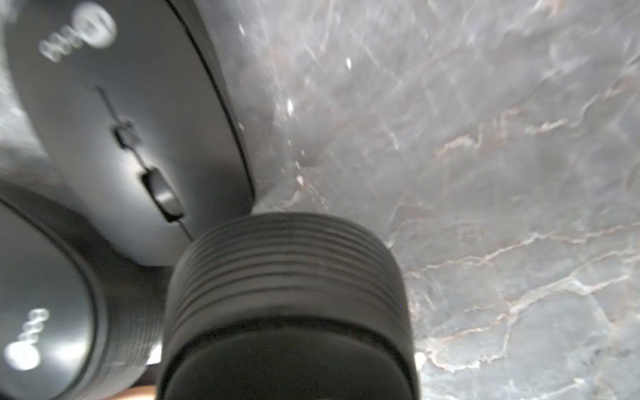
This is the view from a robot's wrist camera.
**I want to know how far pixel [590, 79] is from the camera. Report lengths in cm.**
Roughly 12.3 centimetres.

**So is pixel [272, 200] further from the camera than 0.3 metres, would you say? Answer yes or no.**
no

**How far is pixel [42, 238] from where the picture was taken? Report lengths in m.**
The depth is 0.095 metres.

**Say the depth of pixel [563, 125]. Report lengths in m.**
0.125 metres, roughly.

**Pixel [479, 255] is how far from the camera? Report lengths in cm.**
Pixel [479, 255] sits about 12.8 centimetres away.

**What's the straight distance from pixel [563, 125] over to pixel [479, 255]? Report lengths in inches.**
Looks like 2.0 inches.

